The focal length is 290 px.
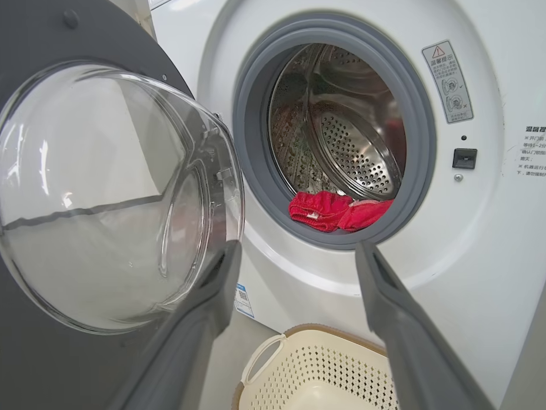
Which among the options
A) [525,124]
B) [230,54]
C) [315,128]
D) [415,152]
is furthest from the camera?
[315,128]

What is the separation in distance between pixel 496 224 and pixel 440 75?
0.17m

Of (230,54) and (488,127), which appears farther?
(230,54)

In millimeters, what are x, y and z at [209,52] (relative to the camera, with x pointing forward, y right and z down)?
(460, -101, -246)

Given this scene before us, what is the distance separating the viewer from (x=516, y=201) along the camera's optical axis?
0.27 metres

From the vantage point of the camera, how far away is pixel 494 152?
10.81 inches

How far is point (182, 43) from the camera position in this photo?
48.3cm

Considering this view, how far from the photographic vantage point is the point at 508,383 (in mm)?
350

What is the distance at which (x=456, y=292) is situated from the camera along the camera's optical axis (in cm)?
34.6

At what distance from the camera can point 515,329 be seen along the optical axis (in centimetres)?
31.8

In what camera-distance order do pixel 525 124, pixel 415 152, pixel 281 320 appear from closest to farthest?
pixel 525 124, pixel 415 152, pixel 281 320

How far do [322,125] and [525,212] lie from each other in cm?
53.8

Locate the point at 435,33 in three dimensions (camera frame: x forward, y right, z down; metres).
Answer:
(0.269, 0.162, -0.170)

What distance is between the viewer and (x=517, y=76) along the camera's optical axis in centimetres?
23.0

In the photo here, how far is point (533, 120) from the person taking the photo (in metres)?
0.23

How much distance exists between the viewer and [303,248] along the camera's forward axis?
20.66 inches

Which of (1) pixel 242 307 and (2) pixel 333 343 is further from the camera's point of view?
(1) pixel 242 307

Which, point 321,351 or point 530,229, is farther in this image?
point 321,351

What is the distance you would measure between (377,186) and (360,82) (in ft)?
0.88

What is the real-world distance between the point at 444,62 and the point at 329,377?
548mm

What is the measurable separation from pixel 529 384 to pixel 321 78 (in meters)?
0.75

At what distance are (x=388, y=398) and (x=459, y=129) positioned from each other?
1.438 feet

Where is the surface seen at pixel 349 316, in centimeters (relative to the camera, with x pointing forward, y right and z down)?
(48.8, 13.2, 19.1)
